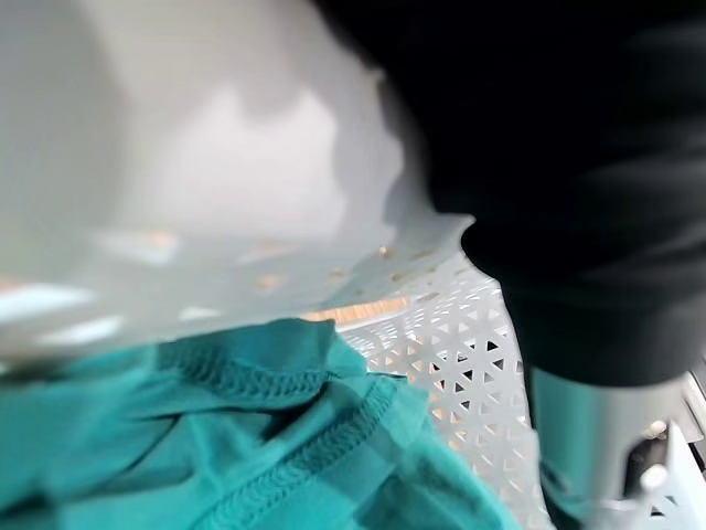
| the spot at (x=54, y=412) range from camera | 7 cm |
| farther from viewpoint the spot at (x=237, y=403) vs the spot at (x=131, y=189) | the spot at (x=237, y=403) |
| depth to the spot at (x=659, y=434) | 7 cm |
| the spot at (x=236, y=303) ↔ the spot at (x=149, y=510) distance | 6 cm |
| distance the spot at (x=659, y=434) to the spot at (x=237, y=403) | 10 cm |
